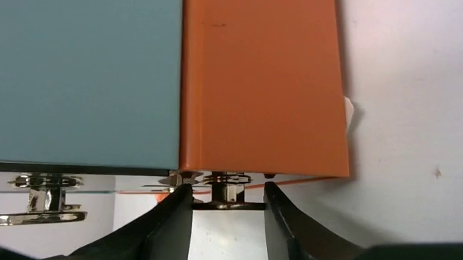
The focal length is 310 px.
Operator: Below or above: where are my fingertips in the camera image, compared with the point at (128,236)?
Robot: above
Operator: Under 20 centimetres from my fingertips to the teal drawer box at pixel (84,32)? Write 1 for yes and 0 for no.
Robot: 1
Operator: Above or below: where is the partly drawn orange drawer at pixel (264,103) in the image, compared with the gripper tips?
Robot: above
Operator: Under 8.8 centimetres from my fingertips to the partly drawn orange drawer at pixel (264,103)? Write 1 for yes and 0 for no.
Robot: 1
